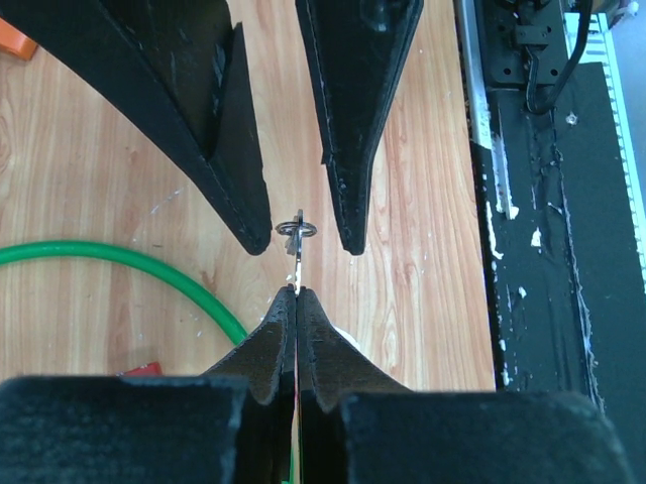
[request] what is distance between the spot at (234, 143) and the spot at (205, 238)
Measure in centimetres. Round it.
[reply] ~21 centimetres.
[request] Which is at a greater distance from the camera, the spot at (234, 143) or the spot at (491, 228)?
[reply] The spot at (491, 228).
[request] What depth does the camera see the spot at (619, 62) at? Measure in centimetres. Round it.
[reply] ~38 centimetres.
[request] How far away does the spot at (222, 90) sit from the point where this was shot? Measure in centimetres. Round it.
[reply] ~11 centimetres.
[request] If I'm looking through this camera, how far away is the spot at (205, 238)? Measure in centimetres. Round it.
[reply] ~31 centimetres.
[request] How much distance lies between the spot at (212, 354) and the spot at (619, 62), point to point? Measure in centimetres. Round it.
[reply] ~41 centimetres.
